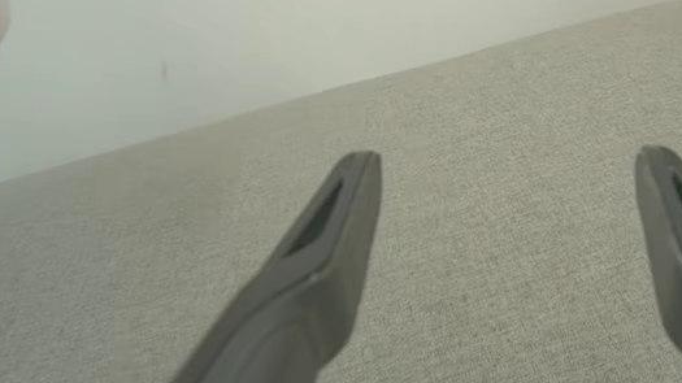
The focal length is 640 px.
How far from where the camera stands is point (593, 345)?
0.216m

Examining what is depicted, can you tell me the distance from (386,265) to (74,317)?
0.456ft

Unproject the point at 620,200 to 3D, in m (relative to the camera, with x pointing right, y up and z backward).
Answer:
(0.123, -0.005, -0.268)

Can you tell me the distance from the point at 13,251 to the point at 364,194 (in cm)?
33.7

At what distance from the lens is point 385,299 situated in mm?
267

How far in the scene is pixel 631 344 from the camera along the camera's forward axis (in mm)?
211

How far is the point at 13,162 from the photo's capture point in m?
0.689

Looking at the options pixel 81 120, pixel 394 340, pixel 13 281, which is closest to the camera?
pixel 394 340

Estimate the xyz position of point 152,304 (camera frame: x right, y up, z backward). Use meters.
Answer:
(-0.077, -0.048, -0.311)

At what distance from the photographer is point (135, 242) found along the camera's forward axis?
1.186 ft

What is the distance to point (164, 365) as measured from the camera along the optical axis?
27.8 cm

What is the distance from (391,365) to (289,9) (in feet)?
1.457

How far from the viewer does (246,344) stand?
81 mm

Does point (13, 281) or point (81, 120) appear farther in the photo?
point (81, 120)

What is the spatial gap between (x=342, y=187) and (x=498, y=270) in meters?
0.169

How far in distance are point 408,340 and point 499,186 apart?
0.097 metres

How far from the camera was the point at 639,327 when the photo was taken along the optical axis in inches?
8.44

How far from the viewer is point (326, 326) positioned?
0.300ft

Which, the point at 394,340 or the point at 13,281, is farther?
the point at 13,281

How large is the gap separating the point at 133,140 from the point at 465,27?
33.3 centimetres

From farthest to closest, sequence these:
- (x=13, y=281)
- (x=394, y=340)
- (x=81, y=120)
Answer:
1. (x=81, y=120)
2. (x=13, y=281)
3. (x=394, y=340)

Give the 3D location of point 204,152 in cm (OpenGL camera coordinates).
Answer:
(-8.1, 2.5, -43.6)
